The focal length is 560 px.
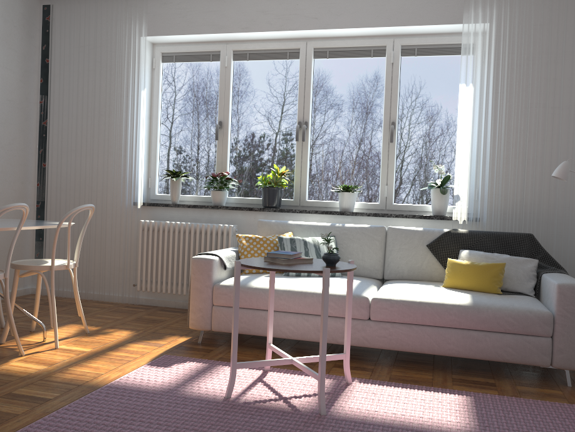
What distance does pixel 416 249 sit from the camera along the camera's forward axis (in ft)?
13.3

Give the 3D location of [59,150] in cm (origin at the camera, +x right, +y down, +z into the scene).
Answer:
(-214, -62, 525)

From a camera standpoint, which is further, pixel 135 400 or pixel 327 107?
pixel 327 107

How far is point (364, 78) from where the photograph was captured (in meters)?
4.81

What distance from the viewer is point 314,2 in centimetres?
466

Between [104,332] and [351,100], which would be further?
[351,100]

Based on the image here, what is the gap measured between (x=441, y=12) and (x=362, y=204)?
5.45 ft

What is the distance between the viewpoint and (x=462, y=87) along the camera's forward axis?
429cm

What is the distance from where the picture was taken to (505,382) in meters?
3.21

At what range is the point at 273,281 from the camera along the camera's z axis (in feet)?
10.4

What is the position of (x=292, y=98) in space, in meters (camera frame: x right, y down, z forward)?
(0.04, -1.06, 4.99)

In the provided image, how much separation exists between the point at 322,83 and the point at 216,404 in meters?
3.13

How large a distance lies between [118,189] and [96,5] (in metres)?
1.69

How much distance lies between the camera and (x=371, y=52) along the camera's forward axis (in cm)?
477

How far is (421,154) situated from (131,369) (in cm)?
288

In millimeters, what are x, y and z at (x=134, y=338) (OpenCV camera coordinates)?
(-1065, 849, 3877)

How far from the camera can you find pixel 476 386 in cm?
310

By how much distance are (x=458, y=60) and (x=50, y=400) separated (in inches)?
152

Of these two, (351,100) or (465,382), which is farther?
(351,100)

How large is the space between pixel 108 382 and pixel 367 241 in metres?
2.11

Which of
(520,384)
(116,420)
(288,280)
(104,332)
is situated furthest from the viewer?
(104,332)

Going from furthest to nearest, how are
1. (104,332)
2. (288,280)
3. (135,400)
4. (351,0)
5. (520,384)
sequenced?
(351,0) → (104,332) → (288,280) → (520,384) → (135,400)

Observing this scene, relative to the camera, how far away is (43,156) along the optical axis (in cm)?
542
